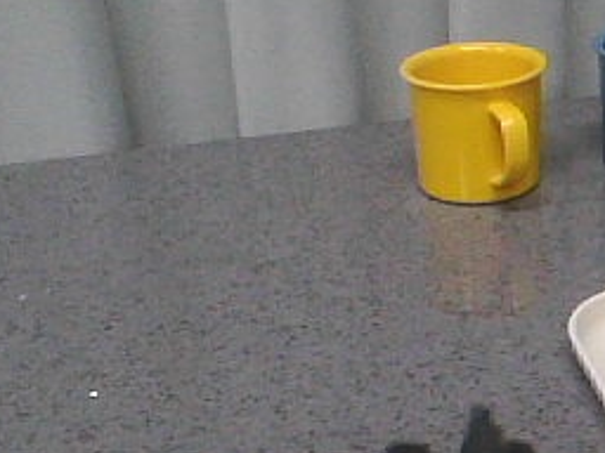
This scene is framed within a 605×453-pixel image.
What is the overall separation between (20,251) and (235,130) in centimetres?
18.4

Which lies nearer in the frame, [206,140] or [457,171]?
[457,171]

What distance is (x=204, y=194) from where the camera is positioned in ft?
2.204

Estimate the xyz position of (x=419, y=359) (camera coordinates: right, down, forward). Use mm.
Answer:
(48, 55, 477)

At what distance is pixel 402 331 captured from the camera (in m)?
0.499

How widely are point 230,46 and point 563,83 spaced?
0.220 meters

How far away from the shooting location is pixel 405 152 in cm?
69.9

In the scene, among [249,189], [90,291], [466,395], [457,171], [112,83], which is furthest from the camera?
[112,83]

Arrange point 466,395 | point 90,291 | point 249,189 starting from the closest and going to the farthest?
point 466,395 < point 90,291 < point 249,189

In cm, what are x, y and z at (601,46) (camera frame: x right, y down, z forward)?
(16.6, -10.1, 63.3)

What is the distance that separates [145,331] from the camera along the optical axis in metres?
0.529

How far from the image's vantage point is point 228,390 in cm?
47.3

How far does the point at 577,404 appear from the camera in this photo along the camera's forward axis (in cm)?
43.1

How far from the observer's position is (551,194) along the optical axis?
615 millimetres

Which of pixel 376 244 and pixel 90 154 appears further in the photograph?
pixel 90 154

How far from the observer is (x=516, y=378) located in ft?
1.489

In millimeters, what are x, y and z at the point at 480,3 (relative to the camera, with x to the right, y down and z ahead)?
(112, -140, 724)

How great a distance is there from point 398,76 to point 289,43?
76mm

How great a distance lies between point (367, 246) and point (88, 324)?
13.9cm

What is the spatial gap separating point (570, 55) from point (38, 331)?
0.399 metres

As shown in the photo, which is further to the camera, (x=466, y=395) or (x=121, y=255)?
(x=121, y=255)

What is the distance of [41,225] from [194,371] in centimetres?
20.2

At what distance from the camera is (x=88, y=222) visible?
2.146 feet
